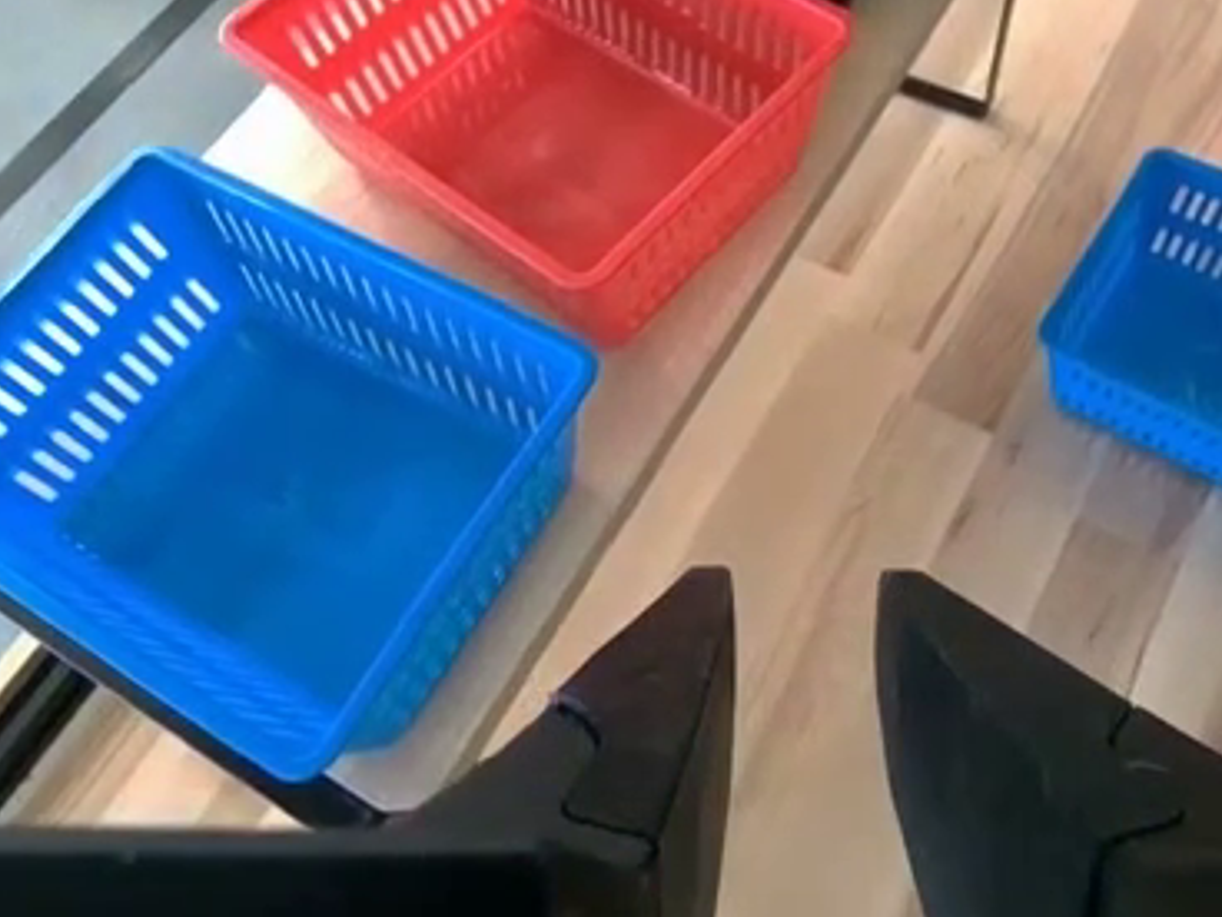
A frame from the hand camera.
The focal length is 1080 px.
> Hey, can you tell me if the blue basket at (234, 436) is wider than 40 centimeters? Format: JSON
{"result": false}
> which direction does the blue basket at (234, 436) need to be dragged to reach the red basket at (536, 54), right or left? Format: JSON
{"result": "right"}
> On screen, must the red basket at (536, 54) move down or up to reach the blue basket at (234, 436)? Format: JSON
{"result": "down"}
